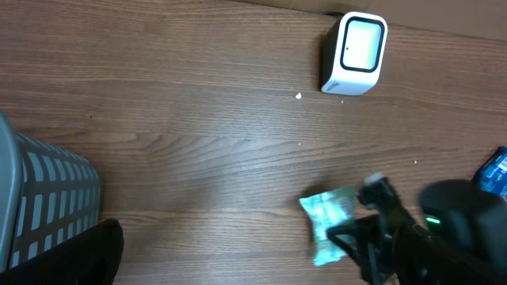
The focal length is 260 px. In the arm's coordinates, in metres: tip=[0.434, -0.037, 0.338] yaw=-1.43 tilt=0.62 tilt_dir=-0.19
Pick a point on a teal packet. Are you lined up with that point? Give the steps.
Teal packet: pixel (328, 207)
Going straight down, the gripper lands at: (207, 188)
Gap right in the picture: about 0.189 m
Gap up in the picture: about -0.027 m
Picture right, in the arm's axes = (cos(yaw), sin(yaw)) = (cos(-1.43), sin(-1.43)) = (0.140, -0.990)
Picture up, in the arm's axes = (-sin(yaw), cos(yaw)) = (0.990, 0.140)
Move = gap right * picture right + gap up * picture up = 0.189 * (0.140, -0.990) + (-0.027) * (0.990, 0.140) = (0.000, -0.191) m
Goal = tip + move = (0.434, -0.037) + (0.000, -0.191) = (0.434, -0.228) m
Length of the move = sqrt(0.000^2 + (-0.191)^2) = 0.191 m
Lined up (within 0.02 m)? 0.191 >= 0.02, so no
